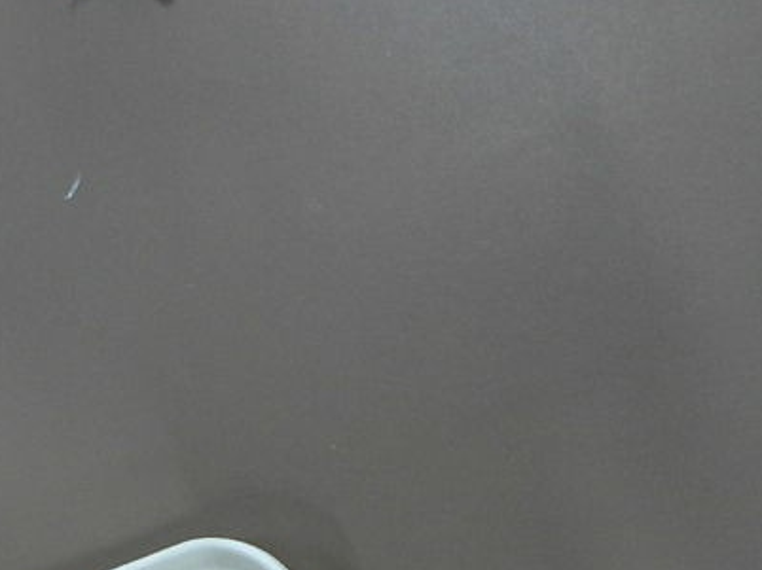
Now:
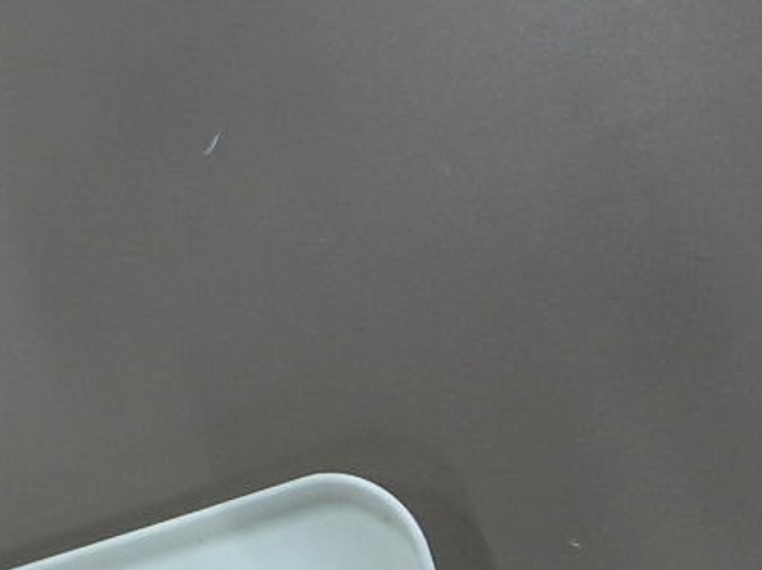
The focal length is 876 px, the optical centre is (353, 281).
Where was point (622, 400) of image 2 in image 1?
[507, 443]
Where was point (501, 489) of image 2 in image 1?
[387, 543]
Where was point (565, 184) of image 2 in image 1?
[440, 218]
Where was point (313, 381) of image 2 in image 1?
[189, 437]
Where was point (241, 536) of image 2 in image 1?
out of view
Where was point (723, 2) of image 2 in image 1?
[592, 20]
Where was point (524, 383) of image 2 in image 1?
[406, 430]
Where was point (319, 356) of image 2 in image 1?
[194, 411]
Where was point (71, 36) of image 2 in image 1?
out of view
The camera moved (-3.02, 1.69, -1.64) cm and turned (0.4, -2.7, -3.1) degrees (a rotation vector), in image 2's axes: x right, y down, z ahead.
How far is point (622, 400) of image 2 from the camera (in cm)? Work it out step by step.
In image 1: (507, 443)
Lens distortion: small
Without the rotation = (507, 443) rotated by (-0.4, 2.7, 3.1) degrees = (541, 460)
Disparity in x = 541 - 622 = -81 px
Pixels from centre = 541 - 353 = 188 px
Depth = (focal length * move right - pixels from centre * move ahead) / disparity = (876 * (-3.02) - 188 * (-1.64)) / (-81) = (-2645.52 - (-308.32)) / (-81) = -2337.2 / (-81) = 28.9 cm
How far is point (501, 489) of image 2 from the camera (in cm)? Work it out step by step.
In image 1: (387, 543)
Lens distortion: small
Without the rotation = (387, 543) rotated by (-0.4, 2.7, 3.1) degrees = (414, 553)
Disparity in x = 414 - 501 = -87 px
Pixels from centre = 414 - 353 = 61 px
Depth = (focal length * move right - pixels from centre * move ahead) / disparity = (876 * (-3.02) - 61 * (-1.64)) / (-87) = (-2645.52 - (-100.04)) / (-87) = -2545.48 / (-87) = 29.3 cm
